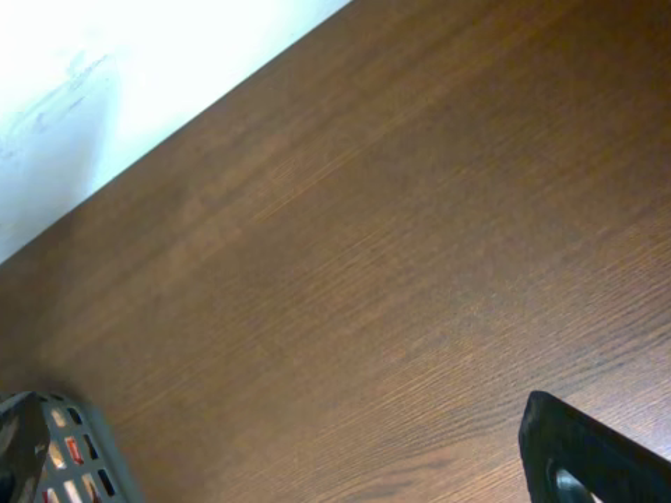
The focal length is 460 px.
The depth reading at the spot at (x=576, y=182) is 407 mm.
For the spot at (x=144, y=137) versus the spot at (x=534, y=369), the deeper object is the spot at (x=144, y=137).
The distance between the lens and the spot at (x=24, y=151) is 386 mm.
